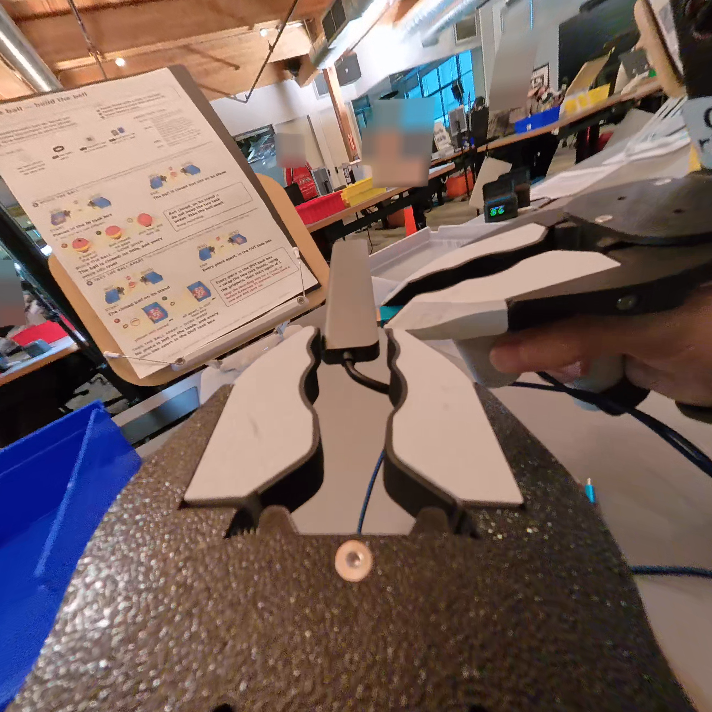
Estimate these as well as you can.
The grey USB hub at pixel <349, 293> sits 16 cm from the camera.
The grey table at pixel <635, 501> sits 20 cm from the camera.
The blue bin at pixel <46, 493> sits 39 cm from the camera.
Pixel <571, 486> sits 6 cm from the camera.
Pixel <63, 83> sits 405 cm from the camera.
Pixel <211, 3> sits 388 cm from the camera.
